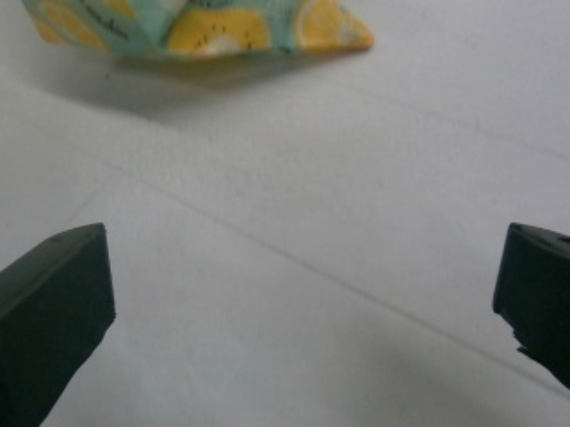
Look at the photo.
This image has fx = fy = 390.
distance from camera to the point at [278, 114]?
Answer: 7.1 in
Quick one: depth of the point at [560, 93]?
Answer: 7.1 in
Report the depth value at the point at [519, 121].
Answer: 6.8 in
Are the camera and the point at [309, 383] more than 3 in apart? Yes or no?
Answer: yes
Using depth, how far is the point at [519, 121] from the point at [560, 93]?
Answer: 1.1 in
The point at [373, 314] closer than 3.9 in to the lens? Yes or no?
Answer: no
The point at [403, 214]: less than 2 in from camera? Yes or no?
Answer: no
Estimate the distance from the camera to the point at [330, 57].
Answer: 7.9 in
